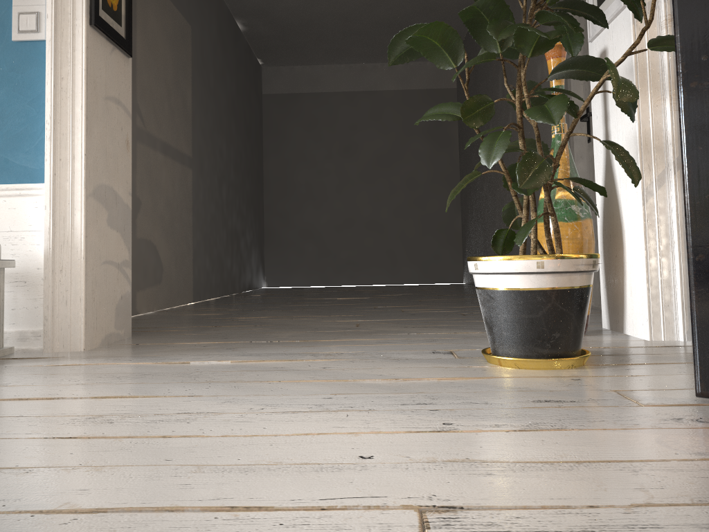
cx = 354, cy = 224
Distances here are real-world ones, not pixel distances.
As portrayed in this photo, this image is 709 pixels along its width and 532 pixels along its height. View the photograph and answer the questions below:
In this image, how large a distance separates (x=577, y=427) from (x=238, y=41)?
21.5ft

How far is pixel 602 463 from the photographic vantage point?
33.4 inches

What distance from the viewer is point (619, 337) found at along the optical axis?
2194 millimetres

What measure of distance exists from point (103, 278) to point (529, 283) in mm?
1576

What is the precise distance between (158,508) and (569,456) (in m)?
0.56

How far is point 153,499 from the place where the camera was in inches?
29.1

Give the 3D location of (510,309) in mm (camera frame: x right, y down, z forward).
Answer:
(409, 223, 1604)

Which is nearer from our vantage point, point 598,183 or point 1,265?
point 1,265

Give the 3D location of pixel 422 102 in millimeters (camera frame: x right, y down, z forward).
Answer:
(911, -1636, 8268)

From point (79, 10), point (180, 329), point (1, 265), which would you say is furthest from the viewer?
point (180, 329)

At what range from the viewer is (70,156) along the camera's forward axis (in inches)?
85.8

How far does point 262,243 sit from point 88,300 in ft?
19.4

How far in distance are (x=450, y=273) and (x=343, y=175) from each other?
1932 mm

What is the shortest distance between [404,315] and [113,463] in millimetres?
2496

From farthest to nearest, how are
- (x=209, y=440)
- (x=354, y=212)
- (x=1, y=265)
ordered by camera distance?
(x=354, y=212)
(x=1, y=265)
(x=209, y=440)

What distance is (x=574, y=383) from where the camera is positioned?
1402 mm

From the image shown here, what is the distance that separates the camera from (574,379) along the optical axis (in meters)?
1.44

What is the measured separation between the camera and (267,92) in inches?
329

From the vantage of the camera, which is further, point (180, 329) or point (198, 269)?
point (198, 269)

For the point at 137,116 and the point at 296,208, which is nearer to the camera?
the point at 137,116

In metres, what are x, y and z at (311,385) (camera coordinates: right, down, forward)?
(-0.10, 0.38, 1.45)

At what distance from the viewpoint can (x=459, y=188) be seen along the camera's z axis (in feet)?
5.94

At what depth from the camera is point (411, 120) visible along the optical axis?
8254 millimetres
